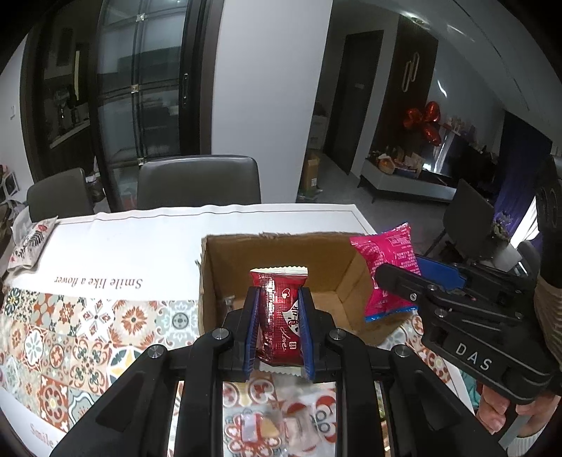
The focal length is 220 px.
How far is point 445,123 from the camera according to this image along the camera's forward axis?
1.878m

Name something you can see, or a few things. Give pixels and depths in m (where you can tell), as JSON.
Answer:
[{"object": "dark red snack packet", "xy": [281, 316], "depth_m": 0.108}, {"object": "patterned tablecloth", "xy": [88, 334]}, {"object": "printed bag", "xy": [30, 243]}, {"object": "pink packet", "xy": [393, 252], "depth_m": 0.148}, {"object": "open cardboard box", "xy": [274, 253], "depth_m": 0.293}]

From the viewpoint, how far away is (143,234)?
0.450m

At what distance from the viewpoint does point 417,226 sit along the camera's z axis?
2.031m

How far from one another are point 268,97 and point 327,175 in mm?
1719

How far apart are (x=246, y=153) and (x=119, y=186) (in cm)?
98.2

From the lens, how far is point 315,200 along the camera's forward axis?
167.8 centimetres

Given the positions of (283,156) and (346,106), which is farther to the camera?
(346,106)

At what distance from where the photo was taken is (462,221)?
104.3 centimetres

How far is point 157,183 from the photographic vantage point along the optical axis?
21.02 inches

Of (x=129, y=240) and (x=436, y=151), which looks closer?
(x=129, y=240)

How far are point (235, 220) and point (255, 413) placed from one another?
427mm

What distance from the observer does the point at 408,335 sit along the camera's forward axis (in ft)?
1.107

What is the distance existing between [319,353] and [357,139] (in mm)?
2861

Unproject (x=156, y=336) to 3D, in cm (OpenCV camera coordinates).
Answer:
(-19.7, 15.8, 28.5)

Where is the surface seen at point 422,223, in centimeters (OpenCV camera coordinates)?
(166.6, -18.8, 210.2)

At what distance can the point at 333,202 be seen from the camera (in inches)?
83.00

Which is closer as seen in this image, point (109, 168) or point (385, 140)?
point (109, 168)
